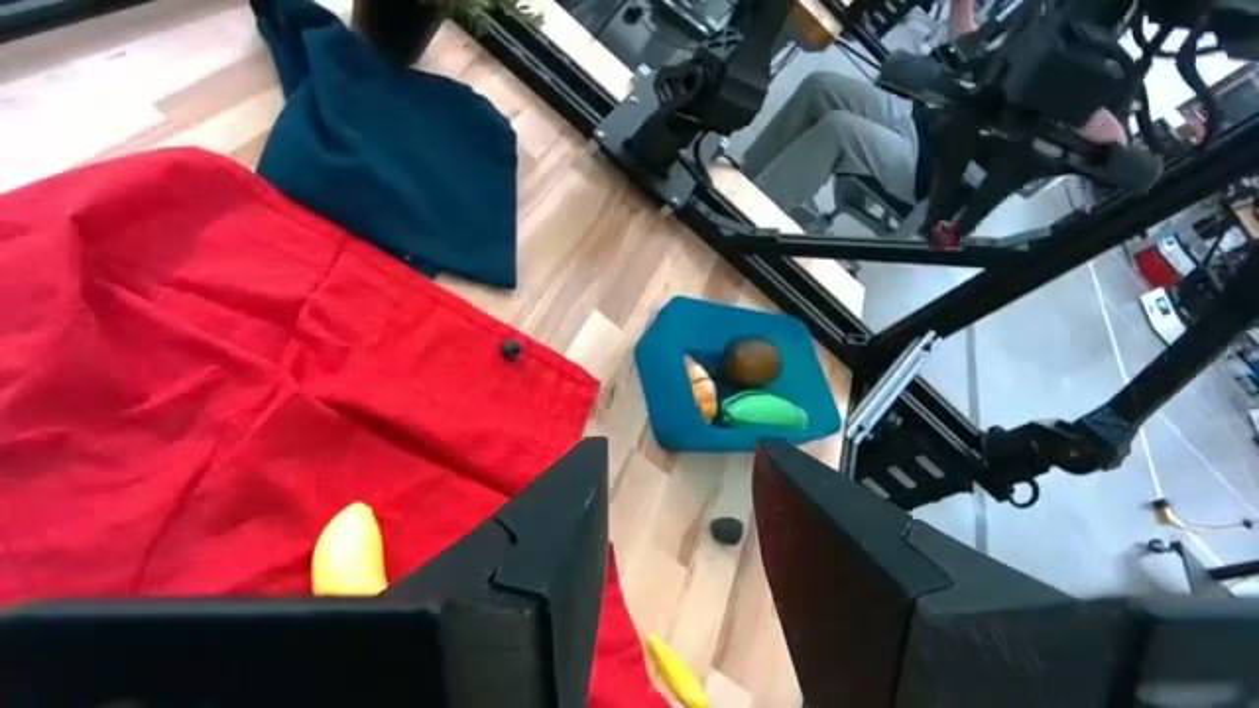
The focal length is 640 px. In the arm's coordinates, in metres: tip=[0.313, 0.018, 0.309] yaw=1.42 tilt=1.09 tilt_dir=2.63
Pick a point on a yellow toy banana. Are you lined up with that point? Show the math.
Yellow toy banana: at (347, 559)
Going straight down, the gripper lands at: (308, 699)
Offset right in the picture ≈ -0.003 m
Offset up in the picture ≈ 0.065 m
Picture right, in the arm's axes = (cos(yaw), sin(yaw)) = (cos(1.42), sin(1.42)) = (0.150, 0.989)
Picture up, in the arm's axes = (-sin(yaw), cos(yaw)) = (-0.989, 0.150)
Move = offset right * picture right + offset up * picture up = -0.003 * (0.150, 0.989) + 0.065 * (-0.989, 0.150) = (-0.065, 0.007) m
Goal = tip + move = (0.313, 0.018) + (-0.065, 0.007) = (0.248, 0.025) m
Distance to move = sqrt((-0.065)^2 + 0.007^2) = 0.065 m
Lined up (within 0.02 m)? 0.065 >= 0.02, so no
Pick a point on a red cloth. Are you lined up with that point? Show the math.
Red cloth: at (250, 380)
Going straight down, the gripper lands at: (308, 699)
Offset right in the picture ≈ -0.081 m
Offset up in the picture ≈ 0.161 m
Picture right, in the arm's axes = (cos(yaw), sin(yaw)) = (cos(1.42), sin(1.42)) = (0.150, 0.989)
Picture up, in the arm's axes = (-sin(yaw), cos(yaw)) = (-0.989, 0.150)
Move = offset right * picture right + offset up * picture up = -0.081 * (0.150, 0.989) + 0.161 * (-0.989, 0.150) = (-0.171, -0.056) m
Goal = tip + move = (0.313, 0.018) + (-0.171, -0.056) = (0.142, -0.038) m
Distance to move = sqrt((-0.171)^2 + (-0.056)^2) = 0.180 m
Lined up (within 0.02 m)? 0.180 >= 0.02, so no
